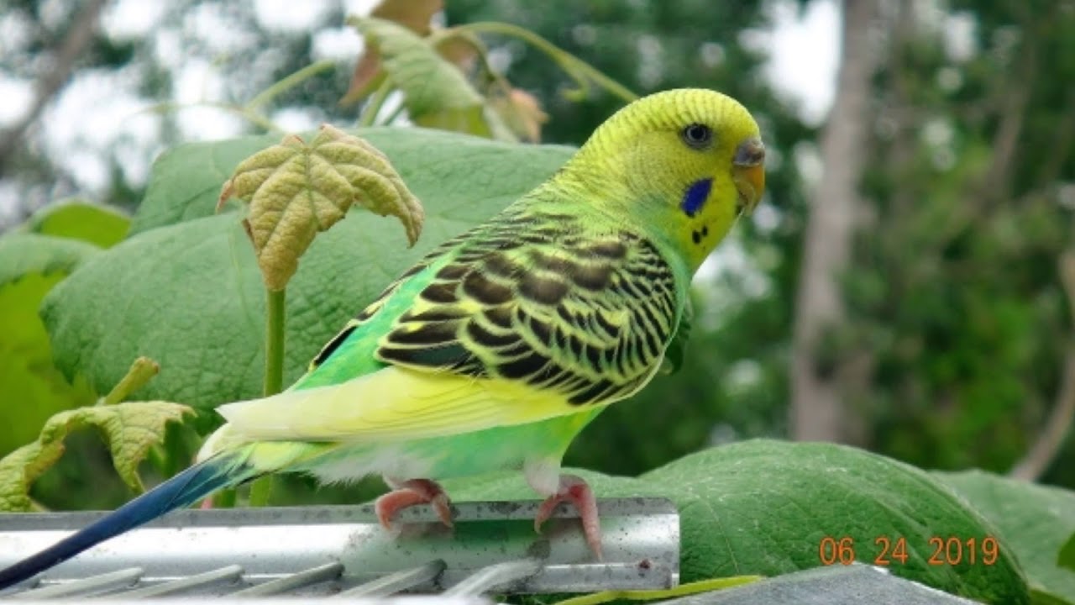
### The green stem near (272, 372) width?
About 0.4 centimetres

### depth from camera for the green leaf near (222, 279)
About 60.3 centimetres

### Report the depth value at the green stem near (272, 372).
About 52.7 centimetres

